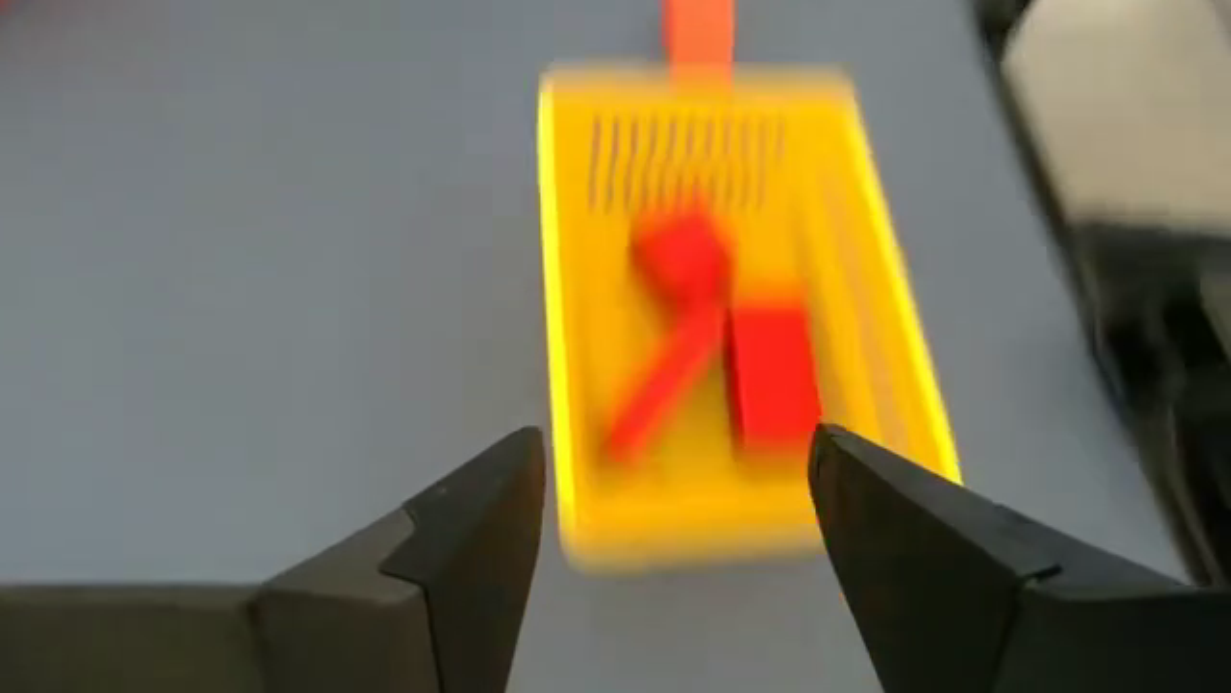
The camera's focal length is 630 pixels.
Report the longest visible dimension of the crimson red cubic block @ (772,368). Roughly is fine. 2 inches
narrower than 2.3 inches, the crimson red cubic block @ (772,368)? Yes
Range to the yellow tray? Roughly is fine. 9 inches
